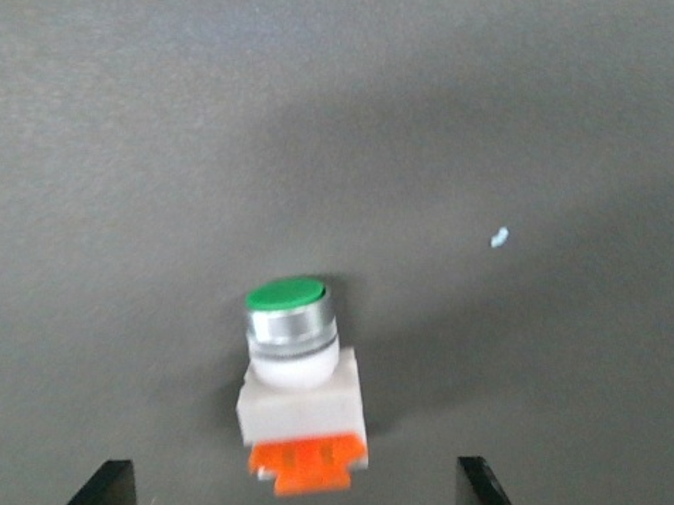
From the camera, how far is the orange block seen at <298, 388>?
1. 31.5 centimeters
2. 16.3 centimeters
2. 16.3 centimeters
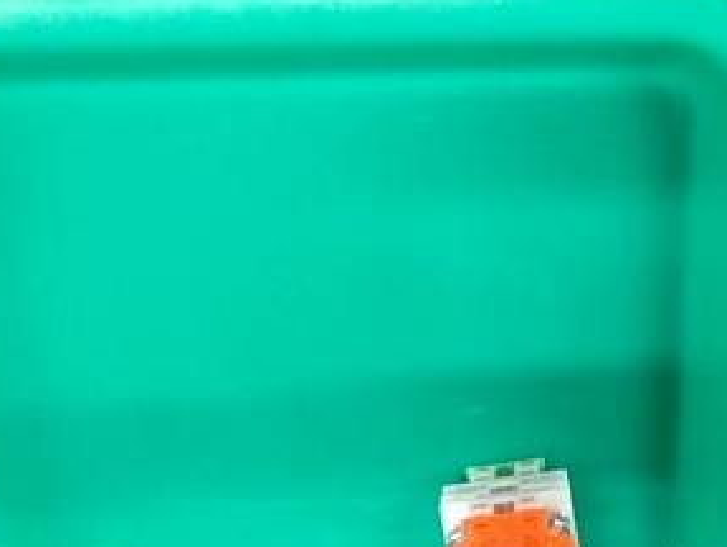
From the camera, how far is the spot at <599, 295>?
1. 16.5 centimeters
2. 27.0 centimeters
2. 27.0 centimeters
